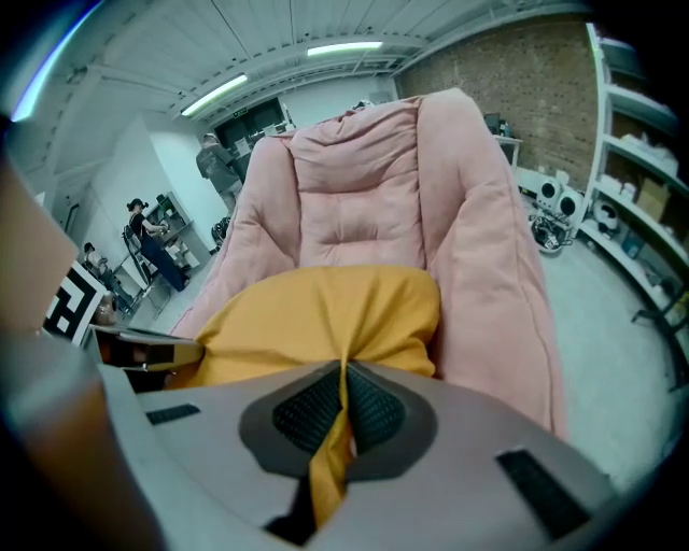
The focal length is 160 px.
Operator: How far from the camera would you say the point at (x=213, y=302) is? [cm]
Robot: about 28.0 cm
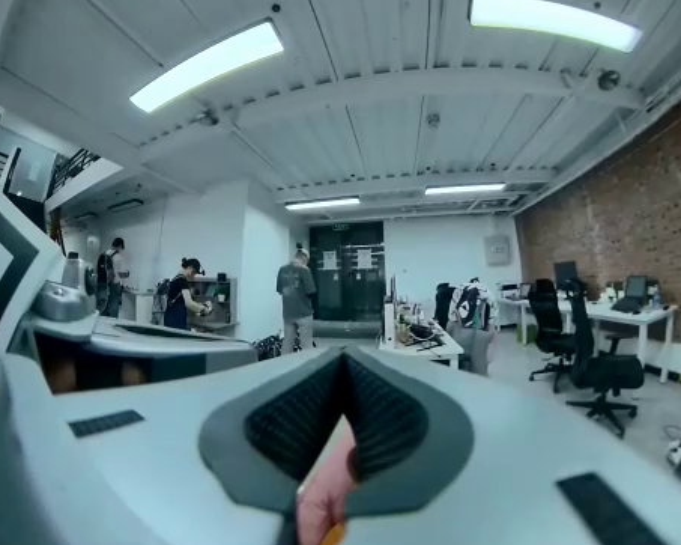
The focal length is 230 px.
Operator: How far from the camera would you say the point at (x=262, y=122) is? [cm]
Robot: about 165.2 cm
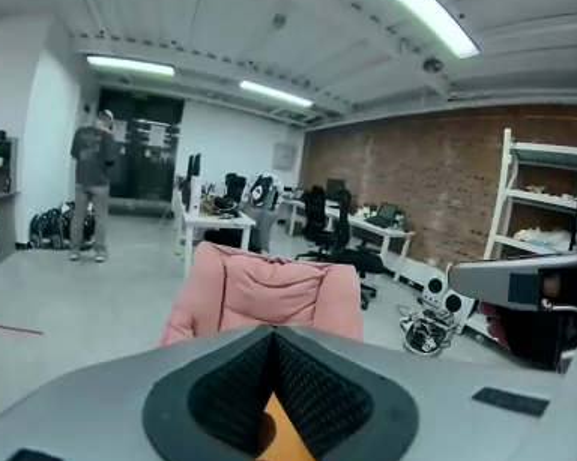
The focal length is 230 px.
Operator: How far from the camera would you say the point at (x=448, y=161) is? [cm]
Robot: about 262.7 cm
